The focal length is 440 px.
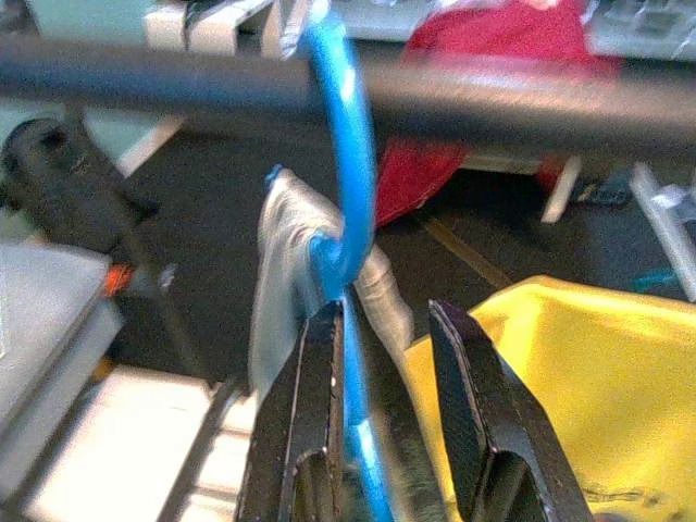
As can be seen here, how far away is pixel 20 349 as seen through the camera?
0.729m

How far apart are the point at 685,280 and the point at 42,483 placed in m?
1.681

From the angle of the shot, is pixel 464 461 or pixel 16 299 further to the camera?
pixel 16 299

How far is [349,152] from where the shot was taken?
96 millimetres

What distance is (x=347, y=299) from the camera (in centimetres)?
10.8

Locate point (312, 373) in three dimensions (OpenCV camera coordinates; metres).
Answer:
(-0.006, 0.021, 0.080)

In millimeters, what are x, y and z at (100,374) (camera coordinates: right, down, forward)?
(-596, 286, 1058)

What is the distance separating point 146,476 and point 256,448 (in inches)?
39.73

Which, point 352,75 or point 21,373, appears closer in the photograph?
point 352,75

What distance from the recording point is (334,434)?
0.233 feet

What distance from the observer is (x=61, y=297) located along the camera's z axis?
816 mm

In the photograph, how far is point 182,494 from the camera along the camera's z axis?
0.774 m

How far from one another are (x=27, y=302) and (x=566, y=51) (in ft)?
4.548

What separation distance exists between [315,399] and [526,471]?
0.035m

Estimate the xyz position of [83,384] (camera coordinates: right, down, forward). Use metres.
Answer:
(-0.547, 0.266, 0.908)

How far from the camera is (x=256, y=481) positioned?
0.215 ft

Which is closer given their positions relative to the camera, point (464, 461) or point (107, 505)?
point (464, 461)

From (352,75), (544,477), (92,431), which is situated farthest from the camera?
(92,431)

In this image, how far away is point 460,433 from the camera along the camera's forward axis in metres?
0.078

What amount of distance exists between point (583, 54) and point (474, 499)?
1346 mm

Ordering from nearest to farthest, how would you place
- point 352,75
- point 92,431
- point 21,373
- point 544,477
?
point 544,477
point 352,75
point 21,373
point 92,431

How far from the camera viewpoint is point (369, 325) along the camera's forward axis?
0.117 meters
